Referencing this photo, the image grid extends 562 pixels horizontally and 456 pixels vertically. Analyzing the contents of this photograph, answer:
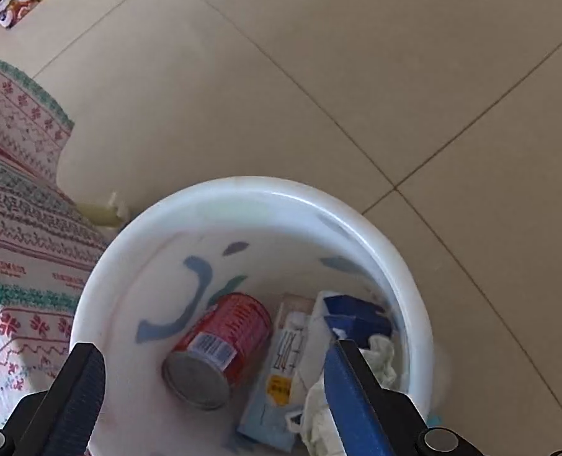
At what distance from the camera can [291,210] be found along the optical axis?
21.5 centimetres

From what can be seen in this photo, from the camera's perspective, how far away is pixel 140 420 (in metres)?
0.23

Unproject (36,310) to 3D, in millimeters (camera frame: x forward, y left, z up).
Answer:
(240, 163, -57)

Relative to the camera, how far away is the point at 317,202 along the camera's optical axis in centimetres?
19.8

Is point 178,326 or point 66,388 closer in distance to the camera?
point 66,388

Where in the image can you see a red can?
[222,349]

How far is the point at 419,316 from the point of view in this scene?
0.596ft

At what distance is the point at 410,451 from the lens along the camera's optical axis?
0.08m

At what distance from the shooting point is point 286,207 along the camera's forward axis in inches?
8.47

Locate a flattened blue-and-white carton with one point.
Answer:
(278,392)

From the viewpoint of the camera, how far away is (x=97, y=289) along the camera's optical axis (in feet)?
0.72

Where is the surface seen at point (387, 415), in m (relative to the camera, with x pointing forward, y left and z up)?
(0.090, -0.027, -0.044)

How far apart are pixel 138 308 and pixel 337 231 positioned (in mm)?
131

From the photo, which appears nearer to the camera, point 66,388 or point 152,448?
point 66,388

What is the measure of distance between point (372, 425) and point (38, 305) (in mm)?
244

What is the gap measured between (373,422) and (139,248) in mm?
180

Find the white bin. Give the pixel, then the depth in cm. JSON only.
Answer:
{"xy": [399, 280], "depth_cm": 18.4}

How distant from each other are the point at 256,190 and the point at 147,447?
16.5 cm

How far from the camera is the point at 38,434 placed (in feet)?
0.22
